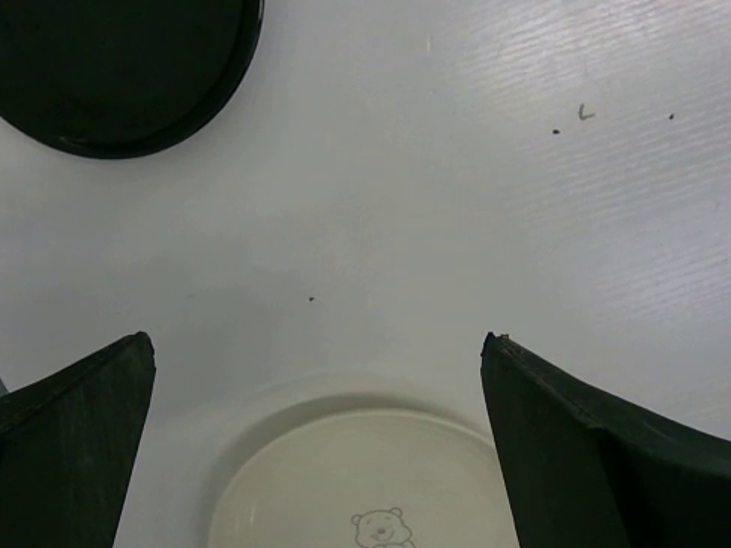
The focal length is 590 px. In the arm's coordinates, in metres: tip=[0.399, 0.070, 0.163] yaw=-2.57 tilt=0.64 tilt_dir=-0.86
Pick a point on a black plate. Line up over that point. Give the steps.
Black plate: at (104, 32)
Where the gripper would land: (357, 243)
Error right in the image ≈ -0.113 m
Error up in the image ≈ 0.100 m
Image right, in the arm's axes = (cos(yaw), sin(yaw)) = (cos(-2.57), sin(-2.57)) = (-0.841, -0.541)
Image up, in the arm's axes = (-sin(yaw), cos(yaw)) = (0.541, -0.841)
Move = error right · image right + error up · image up = -0.113 · (-0.841, -0.541) + 0.100 · (0.541, -0.841) = (0.149, -0.023) m
Goal = tip + move = (0.399, 0.070) + (0.149, -0.023) = (0.548, 0.047) m
Distance to move = √(0.149² + (-0.023)²) = 0.151 m
Lined up to begin with (within 0.02 m)? 0.151 ≥ 0.02, so no
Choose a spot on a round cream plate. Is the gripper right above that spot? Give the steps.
Round cream plate: at (363, 524)
Where the gripper would land: (357, 243)
Error right in the image ≈ 0.003 m
Error up in the image ≈ -0.169 m
Image right, in the arm's axes = (cos(yaw), sin(yaw)) = (cos(-2.57), sin(-2.57)) = (-0.841, -0.541)
Image up, in the arm's axes = (-sin(yaw), cos(yaw)) = (0.541, -0.841)
Move = error right · image right + error up · image up = 0.003 · (-0.841, -0.541) + (-0.169) · (0.541, -0.841) = (-0.094, 0.141) m
Goal = tip + move = (0.399, 0.070) + (-0.094, 0.141) = (0.305, 0.211) m
Distance to move = √((-0.094)² + 0.141²) = 0.169 m
Lined up (within 0.02 m)? 0.169 ≥ 0.02, so no
